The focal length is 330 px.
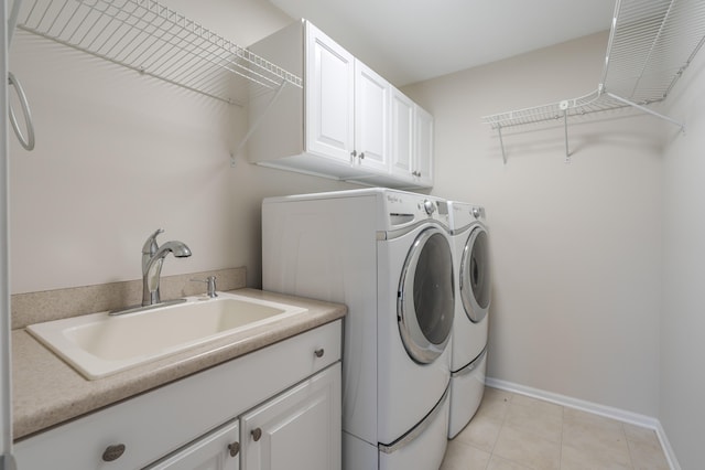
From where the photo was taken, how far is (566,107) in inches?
77.1

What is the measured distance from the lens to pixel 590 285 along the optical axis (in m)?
2.19

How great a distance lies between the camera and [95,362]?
754 millimetres

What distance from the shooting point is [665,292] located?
6.15 ft

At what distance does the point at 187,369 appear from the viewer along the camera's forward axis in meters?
0.78

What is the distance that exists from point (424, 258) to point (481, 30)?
5.31 feet

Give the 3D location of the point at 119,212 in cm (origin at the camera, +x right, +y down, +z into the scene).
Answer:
(-90, -9, 126)

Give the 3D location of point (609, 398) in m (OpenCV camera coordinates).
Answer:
(1.68, 1.07, 2.13)

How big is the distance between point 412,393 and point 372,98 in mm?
1637

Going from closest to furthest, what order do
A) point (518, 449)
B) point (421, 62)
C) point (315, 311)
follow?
1. point (315, 311)
2. point (518, 449)
3. point (421, 62)

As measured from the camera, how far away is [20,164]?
1032 millimetres

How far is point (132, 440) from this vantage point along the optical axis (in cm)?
71

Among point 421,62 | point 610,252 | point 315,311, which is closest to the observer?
point 315,311

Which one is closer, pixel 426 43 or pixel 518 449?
pixel 518 449

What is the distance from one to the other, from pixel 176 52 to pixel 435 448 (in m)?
2.15

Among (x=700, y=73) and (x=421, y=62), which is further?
(x=421, y=62)

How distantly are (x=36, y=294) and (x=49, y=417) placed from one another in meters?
0.70

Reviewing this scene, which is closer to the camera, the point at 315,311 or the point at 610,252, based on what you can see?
the point at 315,311

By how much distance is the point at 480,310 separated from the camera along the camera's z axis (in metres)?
2.09

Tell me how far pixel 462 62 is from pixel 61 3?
238cm

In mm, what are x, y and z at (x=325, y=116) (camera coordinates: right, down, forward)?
(-136, -597, 1649)

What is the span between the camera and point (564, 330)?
2277 millimetres

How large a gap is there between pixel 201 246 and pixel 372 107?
4.19ft
